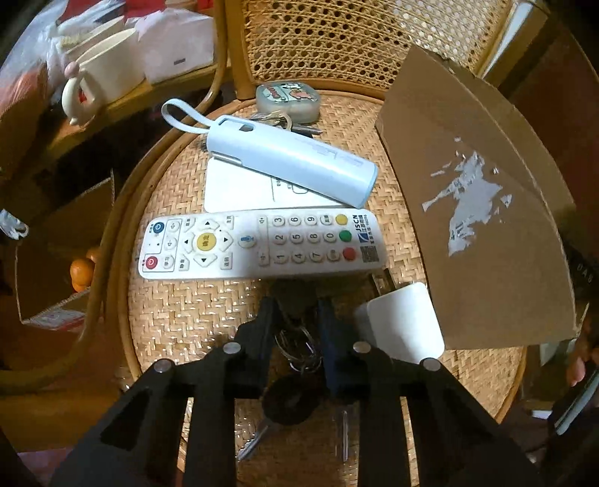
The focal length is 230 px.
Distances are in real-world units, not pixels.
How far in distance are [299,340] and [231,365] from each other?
0.06m

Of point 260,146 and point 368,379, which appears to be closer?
point 368,379

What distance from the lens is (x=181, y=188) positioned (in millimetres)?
160

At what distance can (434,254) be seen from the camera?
149 millimetres

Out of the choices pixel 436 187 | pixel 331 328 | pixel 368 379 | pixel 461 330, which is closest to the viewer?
pixel 368 379

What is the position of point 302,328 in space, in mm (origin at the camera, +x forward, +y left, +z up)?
(125, -3, -47)

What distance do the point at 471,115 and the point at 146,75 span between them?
0.33 metres

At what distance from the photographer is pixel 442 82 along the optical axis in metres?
0.11

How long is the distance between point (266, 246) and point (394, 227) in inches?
4.08

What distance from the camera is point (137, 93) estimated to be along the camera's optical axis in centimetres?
19.6

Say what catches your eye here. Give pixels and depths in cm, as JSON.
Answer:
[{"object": "woven rattan chair seat", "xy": [195, 307], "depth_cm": 12.8}, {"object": "white card", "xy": [232, 187], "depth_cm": 14.3}]

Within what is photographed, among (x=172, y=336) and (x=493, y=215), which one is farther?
(x=172, y=336)

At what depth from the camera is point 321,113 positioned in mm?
215

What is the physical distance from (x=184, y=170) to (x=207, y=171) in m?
0.04

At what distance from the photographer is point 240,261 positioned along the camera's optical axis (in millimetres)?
122

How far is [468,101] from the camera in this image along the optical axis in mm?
93

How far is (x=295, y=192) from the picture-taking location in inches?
5.83

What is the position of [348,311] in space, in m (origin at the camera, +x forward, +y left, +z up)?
(0.140, -0.033, -0.042)
